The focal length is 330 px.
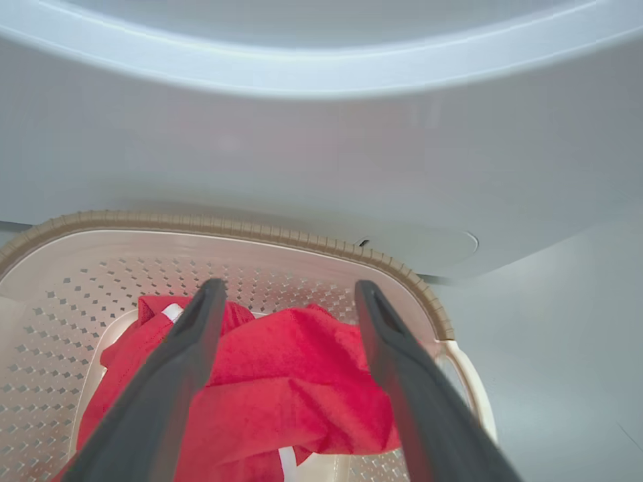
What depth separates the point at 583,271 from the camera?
0.454 meters

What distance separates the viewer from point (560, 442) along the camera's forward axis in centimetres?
34.8

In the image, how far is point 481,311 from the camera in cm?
38.2

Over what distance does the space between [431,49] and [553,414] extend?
15.98 inches

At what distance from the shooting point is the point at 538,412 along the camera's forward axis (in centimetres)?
35.4

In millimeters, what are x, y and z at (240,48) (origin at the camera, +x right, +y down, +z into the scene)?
(-34, -81, 139)

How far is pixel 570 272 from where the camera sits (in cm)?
44.7

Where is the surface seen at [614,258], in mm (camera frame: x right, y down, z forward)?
(419, 26, 483)

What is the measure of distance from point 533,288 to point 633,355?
166 millimetres

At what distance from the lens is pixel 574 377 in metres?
0.385

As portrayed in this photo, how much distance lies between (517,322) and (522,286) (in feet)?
0.158

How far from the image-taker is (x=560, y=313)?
0.415 meters

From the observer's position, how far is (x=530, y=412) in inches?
13.83

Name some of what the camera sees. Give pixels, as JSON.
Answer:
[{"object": "basket", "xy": [216, 223]}, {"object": "clothes", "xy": [282, 374]}]
